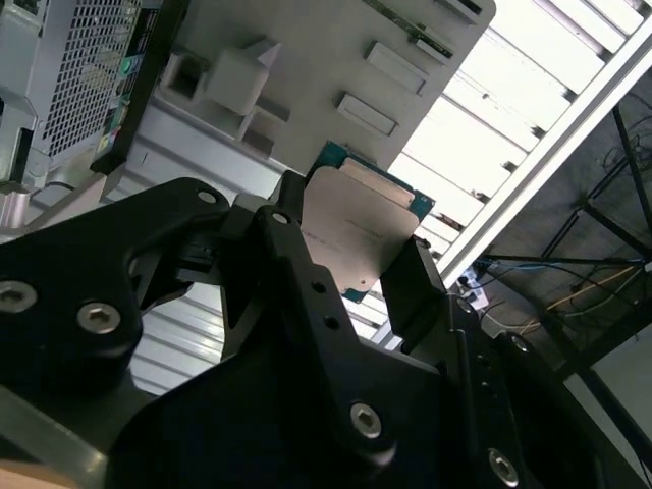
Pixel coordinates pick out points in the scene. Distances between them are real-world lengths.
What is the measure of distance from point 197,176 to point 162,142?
0.045m

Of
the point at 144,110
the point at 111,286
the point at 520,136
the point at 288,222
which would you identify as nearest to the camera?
the point at 111,286

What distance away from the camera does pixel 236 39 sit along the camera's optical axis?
0.334 m

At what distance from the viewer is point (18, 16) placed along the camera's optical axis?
0.598 feet

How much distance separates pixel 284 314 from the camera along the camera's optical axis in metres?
0.081

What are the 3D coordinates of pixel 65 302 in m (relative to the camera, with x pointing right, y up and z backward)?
(-0.040, -0.009, -0.061)

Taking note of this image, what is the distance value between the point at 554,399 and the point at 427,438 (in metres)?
0.042

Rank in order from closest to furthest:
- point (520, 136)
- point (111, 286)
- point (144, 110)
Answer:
point (111, 286)
point (144, 110)
point (520, 136)

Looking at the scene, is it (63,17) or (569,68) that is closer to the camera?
(63,17)

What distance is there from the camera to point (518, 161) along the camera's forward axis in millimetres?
398

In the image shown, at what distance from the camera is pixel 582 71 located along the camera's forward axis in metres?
0.358

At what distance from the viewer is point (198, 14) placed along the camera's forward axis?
1.067 feet

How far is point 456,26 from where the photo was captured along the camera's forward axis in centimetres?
33.1

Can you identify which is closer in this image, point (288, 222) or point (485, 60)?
point (288, 222)

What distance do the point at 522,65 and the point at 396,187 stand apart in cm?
29.8

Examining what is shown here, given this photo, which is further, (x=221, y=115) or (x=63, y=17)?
(x=221, y=115)

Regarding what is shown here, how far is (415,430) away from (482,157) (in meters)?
0.372

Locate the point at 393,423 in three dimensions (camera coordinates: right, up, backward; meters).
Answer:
(0.011, -0.029, -0.063)

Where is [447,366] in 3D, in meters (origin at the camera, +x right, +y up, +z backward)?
(0.028, -0.028, -0.092)

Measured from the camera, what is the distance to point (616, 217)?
135.8 centimetres

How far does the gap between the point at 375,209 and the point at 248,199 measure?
0.147 feet

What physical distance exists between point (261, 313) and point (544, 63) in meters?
0.379

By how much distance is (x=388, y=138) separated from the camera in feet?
1.199
